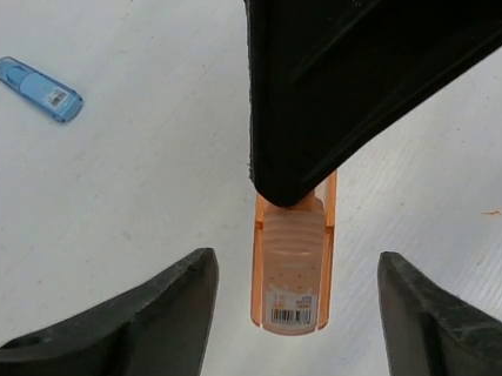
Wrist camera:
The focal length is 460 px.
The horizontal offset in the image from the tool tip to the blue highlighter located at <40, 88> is 0.209 meters left.
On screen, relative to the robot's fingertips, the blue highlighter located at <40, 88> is higher.
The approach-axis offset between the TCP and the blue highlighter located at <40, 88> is 0.217 meters.
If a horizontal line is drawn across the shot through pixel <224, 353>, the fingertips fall above it.
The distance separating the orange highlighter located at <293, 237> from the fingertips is 0.014 meters.
